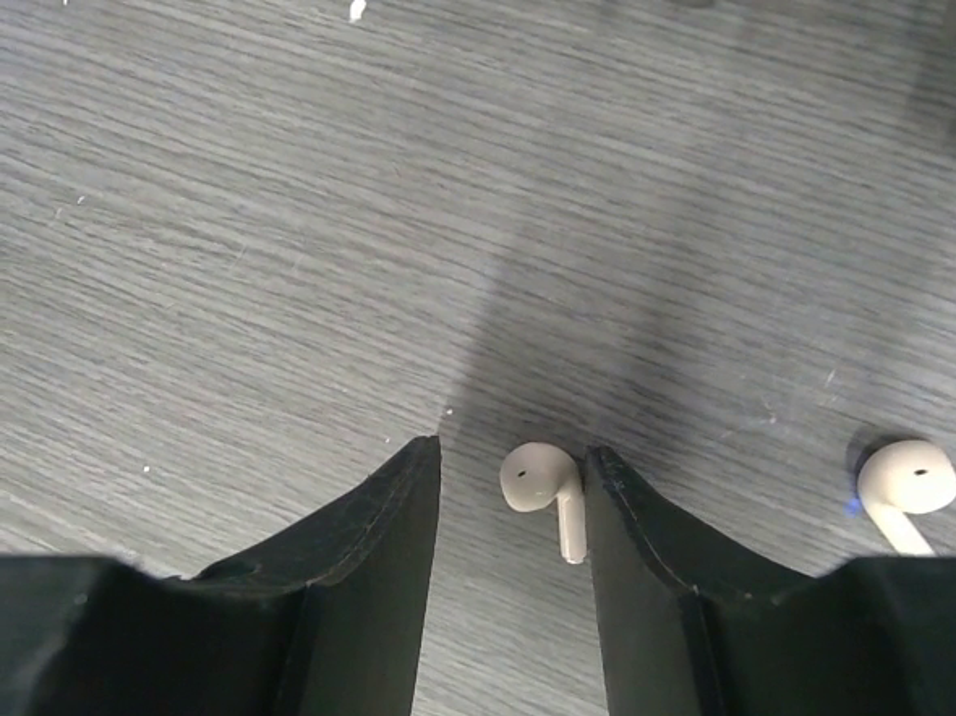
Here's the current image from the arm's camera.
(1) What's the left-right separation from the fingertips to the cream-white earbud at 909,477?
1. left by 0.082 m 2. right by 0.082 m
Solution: 2.
